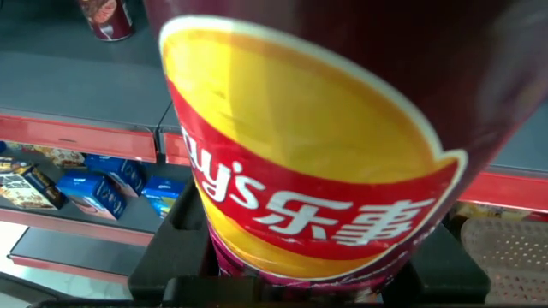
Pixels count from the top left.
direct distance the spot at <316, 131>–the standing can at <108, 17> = 550 mm
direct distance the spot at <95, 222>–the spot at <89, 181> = 131 mm
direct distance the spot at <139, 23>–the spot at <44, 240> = 1036 mm
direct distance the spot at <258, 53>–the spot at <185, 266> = 61 mm
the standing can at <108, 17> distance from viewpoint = 461 mm
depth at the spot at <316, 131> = 43 mm
